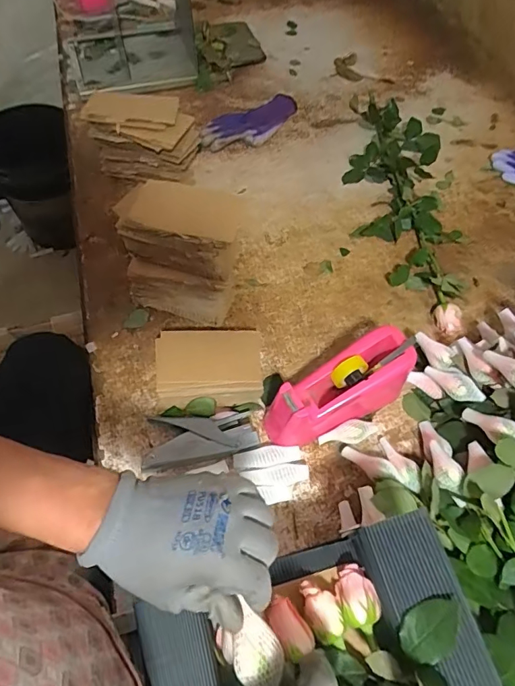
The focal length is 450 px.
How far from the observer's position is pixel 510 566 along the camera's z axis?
0.470 metres

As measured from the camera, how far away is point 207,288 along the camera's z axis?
62.9 cm

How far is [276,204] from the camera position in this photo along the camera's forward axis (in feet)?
2.706

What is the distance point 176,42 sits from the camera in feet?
3.415

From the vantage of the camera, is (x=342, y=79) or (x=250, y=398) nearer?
(x=250, y=398)

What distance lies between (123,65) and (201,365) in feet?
2.521

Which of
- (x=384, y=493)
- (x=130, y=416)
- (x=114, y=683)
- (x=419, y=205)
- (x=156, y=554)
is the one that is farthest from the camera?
(x=419, y=205)

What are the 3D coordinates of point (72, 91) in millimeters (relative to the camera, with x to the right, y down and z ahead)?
(-367, -498, 891)

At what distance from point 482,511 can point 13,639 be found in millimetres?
453

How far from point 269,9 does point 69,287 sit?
3.907 feet

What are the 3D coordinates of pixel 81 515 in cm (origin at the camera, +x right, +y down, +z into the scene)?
(-11.9, 11.6, 30.3)

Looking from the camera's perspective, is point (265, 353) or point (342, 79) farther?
point (342, 79)

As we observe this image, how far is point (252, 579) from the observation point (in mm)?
300

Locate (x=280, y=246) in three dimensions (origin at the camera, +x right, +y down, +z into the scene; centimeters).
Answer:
(3.9, -16.7, 78.0)

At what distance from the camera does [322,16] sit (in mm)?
1079

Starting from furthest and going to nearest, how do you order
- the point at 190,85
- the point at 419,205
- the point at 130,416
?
the point at 190,85 → the point at 419,205 → the point at 130,416

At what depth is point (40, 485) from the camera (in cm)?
30.6

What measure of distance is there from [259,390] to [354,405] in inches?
5.07

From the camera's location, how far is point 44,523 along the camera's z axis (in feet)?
0.989

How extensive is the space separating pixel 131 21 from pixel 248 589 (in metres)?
1.102

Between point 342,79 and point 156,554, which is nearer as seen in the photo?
point 156,554

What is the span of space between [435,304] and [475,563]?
1.281ft

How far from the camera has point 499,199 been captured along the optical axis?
0.859m
